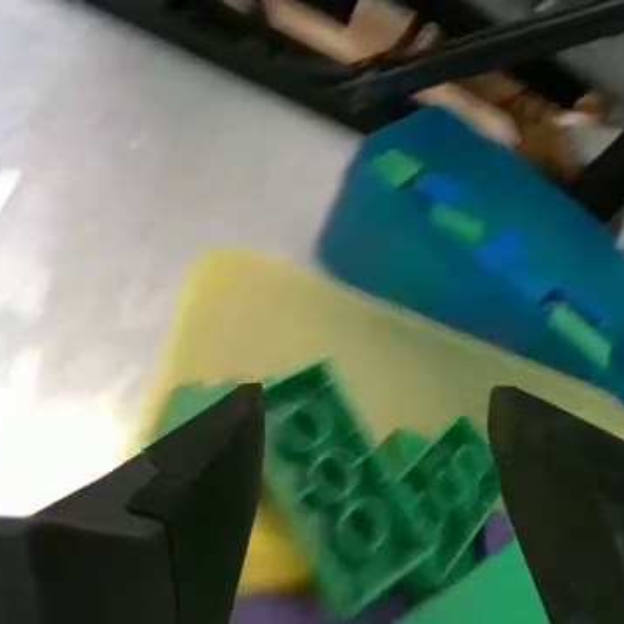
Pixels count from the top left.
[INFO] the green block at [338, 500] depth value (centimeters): 15.6
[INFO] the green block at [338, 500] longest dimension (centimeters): 6.4
